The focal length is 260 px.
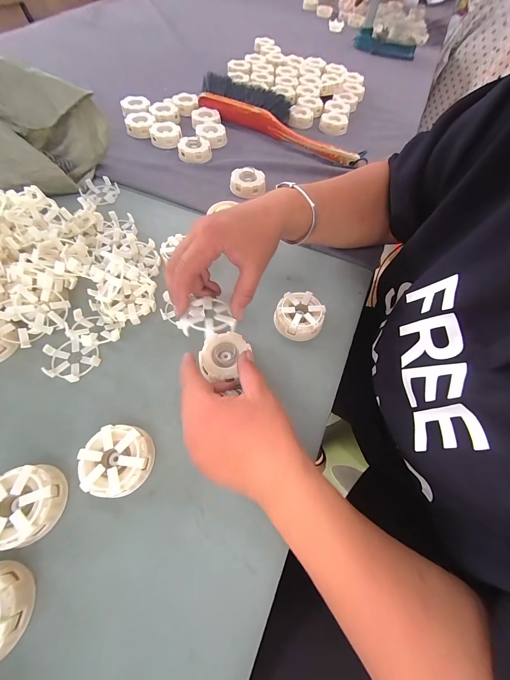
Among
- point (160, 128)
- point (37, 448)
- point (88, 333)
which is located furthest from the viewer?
point (160, 128)

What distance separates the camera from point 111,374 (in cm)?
29.7

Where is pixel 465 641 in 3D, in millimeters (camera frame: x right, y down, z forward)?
(135, 193, 165)

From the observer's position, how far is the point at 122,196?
442 mm

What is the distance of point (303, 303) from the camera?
13.06 inches

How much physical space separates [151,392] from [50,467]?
10.9 cm

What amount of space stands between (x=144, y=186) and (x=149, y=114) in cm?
19.7

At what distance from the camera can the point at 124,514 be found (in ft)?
0.774

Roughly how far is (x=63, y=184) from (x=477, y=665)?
26.78 inches

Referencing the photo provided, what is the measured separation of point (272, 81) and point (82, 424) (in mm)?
855

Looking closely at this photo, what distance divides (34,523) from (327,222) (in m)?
0.409

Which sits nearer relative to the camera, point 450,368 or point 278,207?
point 450,368

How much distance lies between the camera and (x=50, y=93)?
39.6 centimetres

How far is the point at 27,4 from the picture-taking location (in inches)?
54.28

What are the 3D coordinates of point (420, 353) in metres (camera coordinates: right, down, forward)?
(0.166, 0.013, 0.258)

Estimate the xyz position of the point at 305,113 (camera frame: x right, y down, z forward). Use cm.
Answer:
(11.3, -50.5, 57.5)

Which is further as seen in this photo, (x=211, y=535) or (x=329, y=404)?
(x=329, y=404)

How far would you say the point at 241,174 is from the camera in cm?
44.8

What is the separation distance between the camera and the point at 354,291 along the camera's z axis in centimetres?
37.2

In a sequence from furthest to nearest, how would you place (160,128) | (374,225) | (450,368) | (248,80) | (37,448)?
(248,80) → (160,128) → (374,225) → (37,448) → (450,368)

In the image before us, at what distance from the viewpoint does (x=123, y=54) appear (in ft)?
2.739

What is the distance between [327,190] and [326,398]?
0.799 feet
